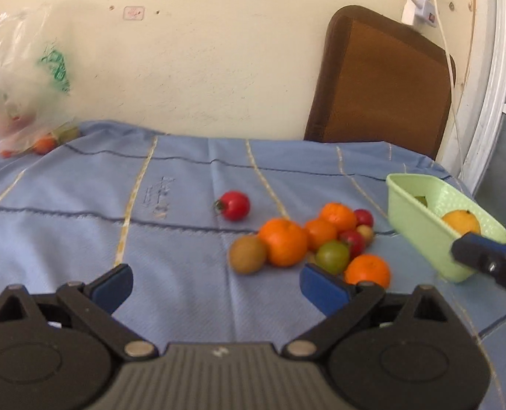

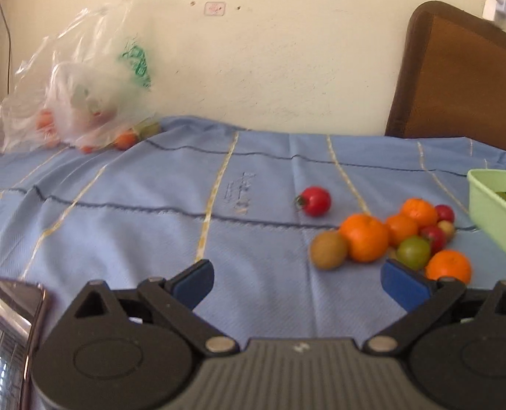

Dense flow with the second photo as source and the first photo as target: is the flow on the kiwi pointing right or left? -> Left.
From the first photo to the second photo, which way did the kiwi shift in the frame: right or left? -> Right.
